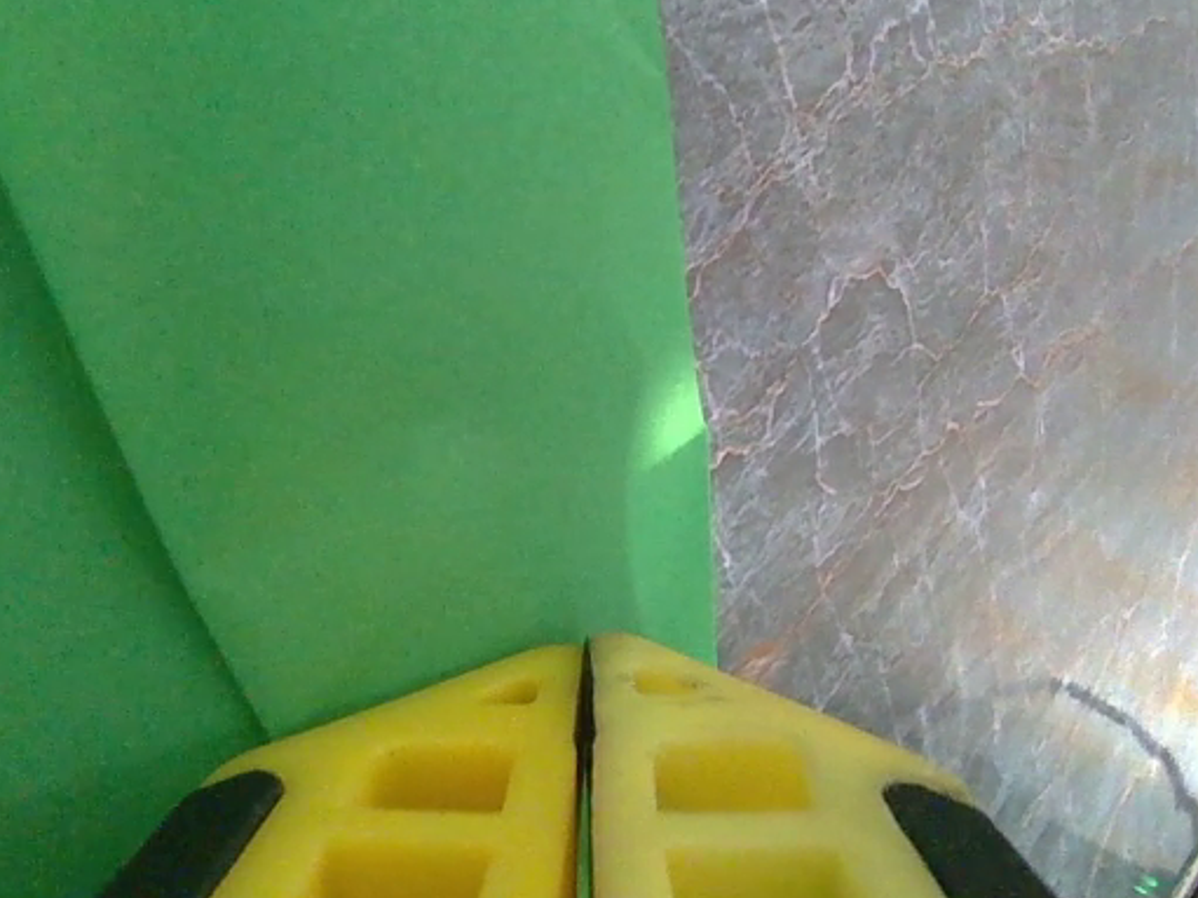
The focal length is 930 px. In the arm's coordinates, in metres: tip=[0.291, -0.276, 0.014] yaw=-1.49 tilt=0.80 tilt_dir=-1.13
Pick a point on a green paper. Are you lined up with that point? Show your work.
Green paper: at (303, 50)
Going straight down, the gripper lands at: (554, 675)
Offset right in the picture ≈ -0.024 m
Offset up in the picture ≈ 0.060 m
Picture right, in the arm's axes = (cos(yaw), sin(yaw)) = (cos(-1.49), sin(-1.49)) = (0.081, -0.997)
Picture up, in the arm's axes = (-sin(yaw), cos(yaw)) = (0.997, 0.081)
Move = offset right * picture right + offset up * picture up = -0.024 * (0.081, -0.997) + 0.060 * (0.997, 0.081) = (0.058, 0.029) m
Goal = tip + move = (0.291, -0.276) + (0.058, 0.029) = (0.349, -0.247) m
Length of the move = sqrt(0.058^2 + 0.029^2) = 0.065 m
Lined up (within 0.02 m)? 0.065 >= 0.02, so no
